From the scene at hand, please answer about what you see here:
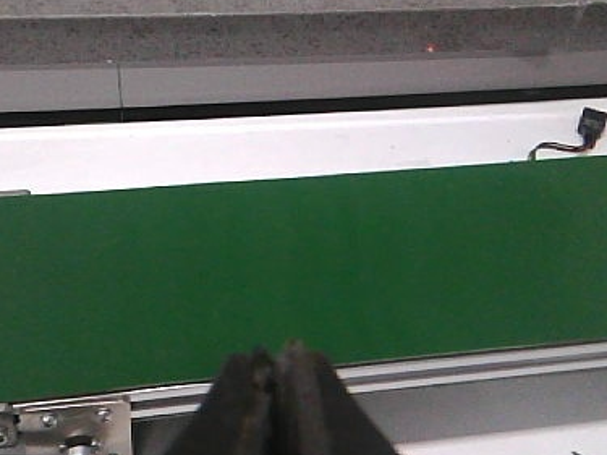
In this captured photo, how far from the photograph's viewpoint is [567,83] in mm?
720

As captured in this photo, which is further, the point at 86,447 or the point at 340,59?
the point at 340,59

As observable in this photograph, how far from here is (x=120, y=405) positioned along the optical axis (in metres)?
0.366

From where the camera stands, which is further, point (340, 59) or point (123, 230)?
point (340, 59)

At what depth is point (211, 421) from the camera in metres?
0.095

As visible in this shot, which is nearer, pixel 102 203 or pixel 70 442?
pixel 70 442

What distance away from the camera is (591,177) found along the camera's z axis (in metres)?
0.512

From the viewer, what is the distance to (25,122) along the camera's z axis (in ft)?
2.086

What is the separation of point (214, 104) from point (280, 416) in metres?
0.573

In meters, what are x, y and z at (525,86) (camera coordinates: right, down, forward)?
(0.196, -0.125, 0.713)

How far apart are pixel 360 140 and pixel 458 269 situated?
9.18 inches

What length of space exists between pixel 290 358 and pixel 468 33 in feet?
1.886

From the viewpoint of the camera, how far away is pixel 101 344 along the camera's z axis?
0.385 meters

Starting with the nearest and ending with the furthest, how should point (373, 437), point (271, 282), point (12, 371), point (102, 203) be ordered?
point (373, 437), point (12, 371), point (271, 282), point (102, 203)

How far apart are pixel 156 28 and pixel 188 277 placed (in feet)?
0.820

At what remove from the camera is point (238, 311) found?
0.408m

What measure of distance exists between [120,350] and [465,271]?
19.1 centimetres

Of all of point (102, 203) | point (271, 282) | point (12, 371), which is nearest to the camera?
point (12, 371)

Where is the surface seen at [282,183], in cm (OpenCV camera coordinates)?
(-1.3, -2.7, 48.9)

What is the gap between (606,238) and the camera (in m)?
0.468

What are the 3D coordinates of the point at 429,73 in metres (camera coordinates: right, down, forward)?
(0.108, -0.131, 0.683)

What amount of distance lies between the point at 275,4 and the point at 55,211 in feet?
0.848

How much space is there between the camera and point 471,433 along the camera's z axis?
1.469 feet
